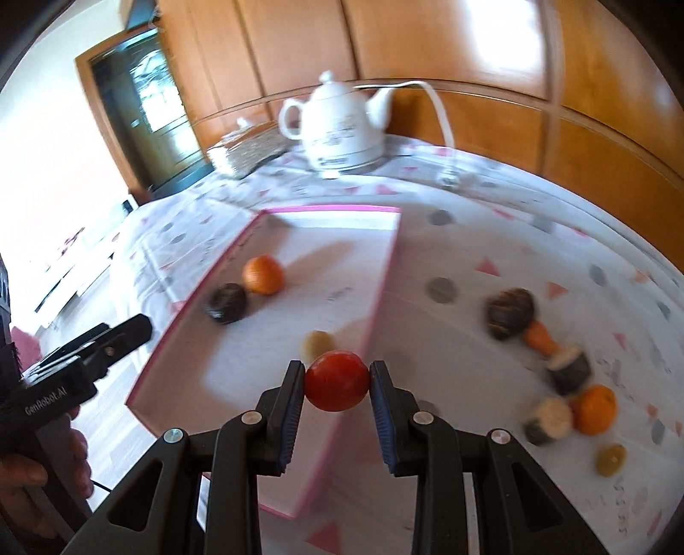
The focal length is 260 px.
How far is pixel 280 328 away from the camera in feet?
0.756

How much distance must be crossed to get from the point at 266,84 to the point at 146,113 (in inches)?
151.60

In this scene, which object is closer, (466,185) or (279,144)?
(466,185)

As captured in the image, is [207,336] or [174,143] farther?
[174,143]

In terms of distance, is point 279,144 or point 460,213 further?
point 279,144

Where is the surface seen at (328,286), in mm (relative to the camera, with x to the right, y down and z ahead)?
(-7, -11, 252)

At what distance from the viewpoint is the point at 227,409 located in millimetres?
186

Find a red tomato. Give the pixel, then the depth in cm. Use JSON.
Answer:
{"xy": [337, 381], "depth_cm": 10.7}

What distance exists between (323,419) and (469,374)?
0.112 m

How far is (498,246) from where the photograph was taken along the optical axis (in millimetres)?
249

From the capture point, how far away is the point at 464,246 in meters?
0.257

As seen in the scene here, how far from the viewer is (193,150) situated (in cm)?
332.2

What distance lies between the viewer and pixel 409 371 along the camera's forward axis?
0.605ft

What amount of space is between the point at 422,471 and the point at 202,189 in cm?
72.4

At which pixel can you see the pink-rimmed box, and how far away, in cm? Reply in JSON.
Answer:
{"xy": [376, 295], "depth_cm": 19.6}

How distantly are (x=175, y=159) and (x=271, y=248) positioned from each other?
4.338 meters

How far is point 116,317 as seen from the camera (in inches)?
13.97

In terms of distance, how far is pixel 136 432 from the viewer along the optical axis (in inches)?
7.41

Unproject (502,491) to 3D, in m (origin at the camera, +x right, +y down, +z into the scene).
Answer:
(0.042, 0.049, 0.042)
